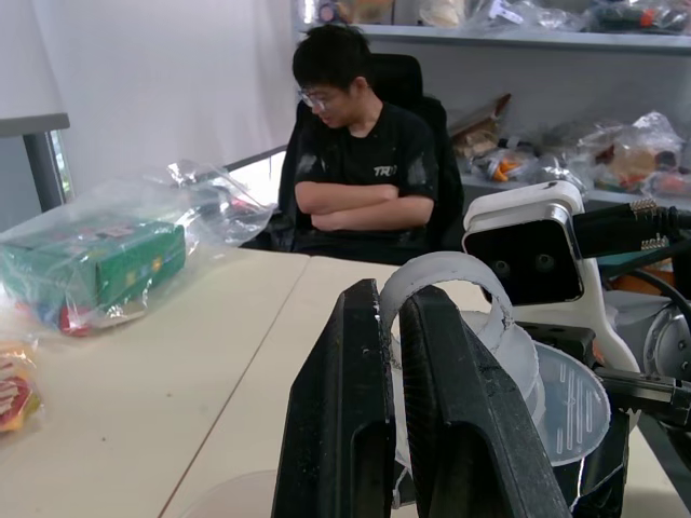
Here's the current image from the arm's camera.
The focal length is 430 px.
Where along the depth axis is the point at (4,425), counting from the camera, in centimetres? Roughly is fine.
About 34 centimetres.
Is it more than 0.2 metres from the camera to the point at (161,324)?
Yes.
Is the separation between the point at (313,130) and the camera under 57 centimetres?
No.
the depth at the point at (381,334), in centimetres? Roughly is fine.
About 7 centimetres.
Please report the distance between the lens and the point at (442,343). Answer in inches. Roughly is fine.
About 3 inches.
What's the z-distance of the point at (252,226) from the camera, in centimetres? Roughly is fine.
About 69 centimetres.
